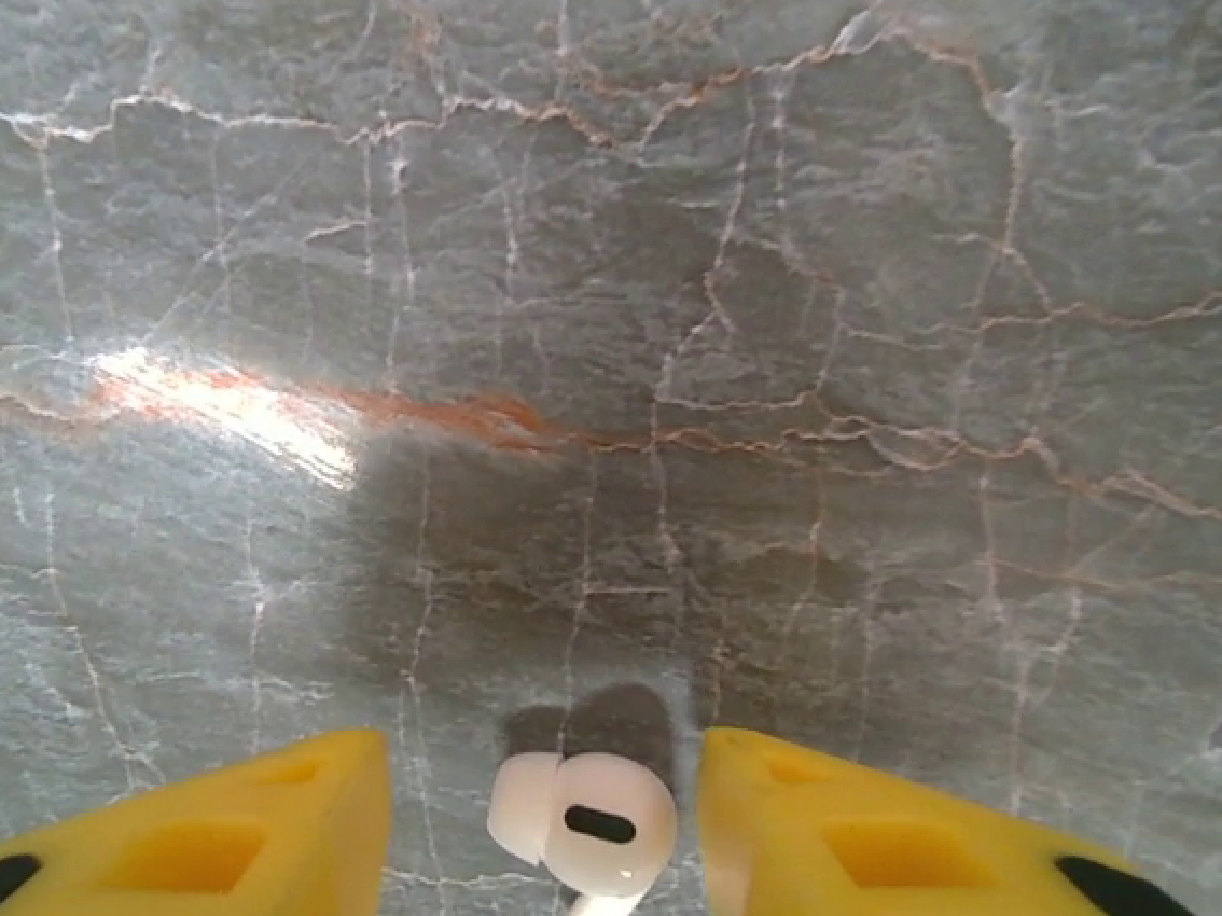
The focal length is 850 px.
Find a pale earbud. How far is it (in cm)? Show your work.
Position in the image: (591, 815)
Opposite edges: (546, 865), (672, 799)
Span in pixels = √((672 - 546)² + (865 - 799)²) = 142 px
Real span ≈ 1.6 cm
Depth = focal length × real span / span in pixels = 850 × 1.6 / 142 = 9.6 cm
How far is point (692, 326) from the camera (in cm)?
8.5
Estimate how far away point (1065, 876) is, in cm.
6.1
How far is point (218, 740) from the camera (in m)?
0.110
